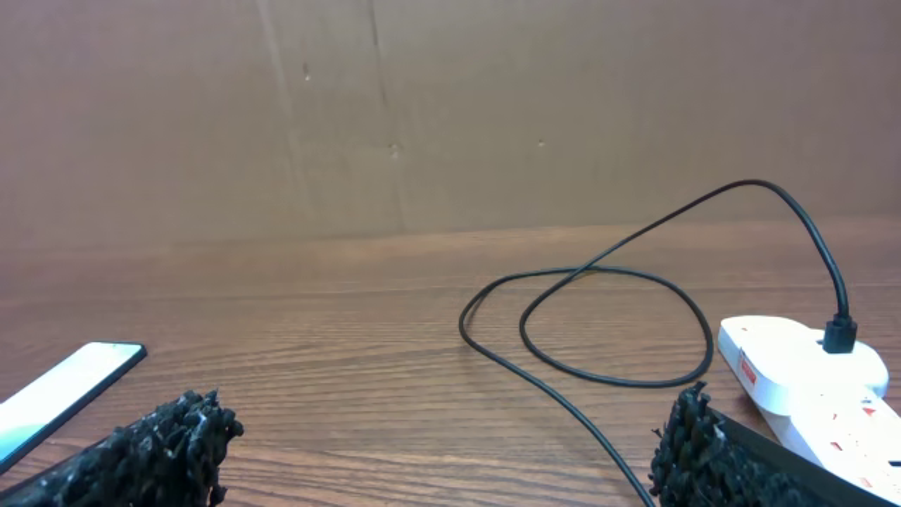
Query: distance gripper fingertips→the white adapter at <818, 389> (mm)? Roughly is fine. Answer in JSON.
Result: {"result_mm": 282}
